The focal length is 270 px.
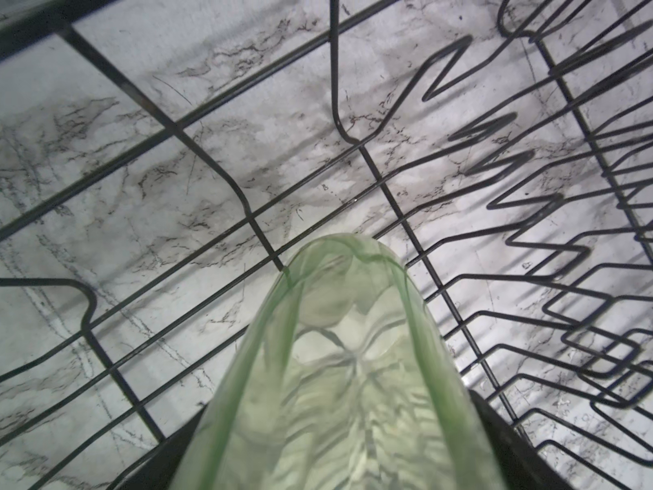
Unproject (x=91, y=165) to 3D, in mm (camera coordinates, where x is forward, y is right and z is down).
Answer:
(183, -147, -46)

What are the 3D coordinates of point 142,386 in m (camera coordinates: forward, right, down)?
(0.184, -0.119, 0.086)

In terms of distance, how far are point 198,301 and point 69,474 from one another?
0.415 ft

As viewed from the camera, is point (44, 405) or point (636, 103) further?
point (636, 103)

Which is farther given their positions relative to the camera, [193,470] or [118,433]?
[118,433]

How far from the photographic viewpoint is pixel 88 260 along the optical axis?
0.182 meters

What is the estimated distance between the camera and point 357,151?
7.60 inches

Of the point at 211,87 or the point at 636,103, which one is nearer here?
the point at 211,87

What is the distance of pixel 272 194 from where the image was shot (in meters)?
0.190

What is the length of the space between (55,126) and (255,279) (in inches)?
5.89

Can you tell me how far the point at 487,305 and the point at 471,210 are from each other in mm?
68

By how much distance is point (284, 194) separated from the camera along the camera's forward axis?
190 millimetres

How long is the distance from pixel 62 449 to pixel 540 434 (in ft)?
1.103

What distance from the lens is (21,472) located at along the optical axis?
17.9cm

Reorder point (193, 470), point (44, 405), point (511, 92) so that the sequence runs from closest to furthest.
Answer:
point (193, 470)
point (44, 405)
point (511, 92)

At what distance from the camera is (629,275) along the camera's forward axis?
20.7 cm

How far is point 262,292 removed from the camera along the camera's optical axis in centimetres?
18.9

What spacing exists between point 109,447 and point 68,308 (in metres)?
0.087

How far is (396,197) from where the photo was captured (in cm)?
19.5

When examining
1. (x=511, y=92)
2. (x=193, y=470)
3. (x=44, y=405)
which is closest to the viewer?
(x=193, y=470)

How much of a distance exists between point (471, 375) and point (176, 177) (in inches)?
9.72

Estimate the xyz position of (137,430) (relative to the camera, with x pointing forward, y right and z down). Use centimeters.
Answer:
(18.3, -12.2, 11.3)

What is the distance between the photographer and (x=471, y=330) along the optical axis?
0.198 m
